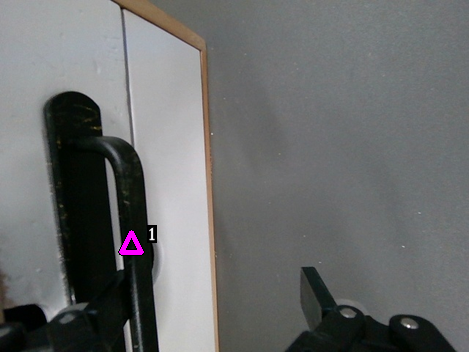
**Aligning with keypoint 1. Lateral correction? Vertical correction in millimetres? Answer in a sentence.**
Along its own axes, the gripper should go toward keypoint 1 by 39 mm to the left and 36 mm up.

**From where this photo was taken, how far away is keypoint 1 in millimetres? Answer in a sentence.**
The depth of keypoint 1 is 132 mm.

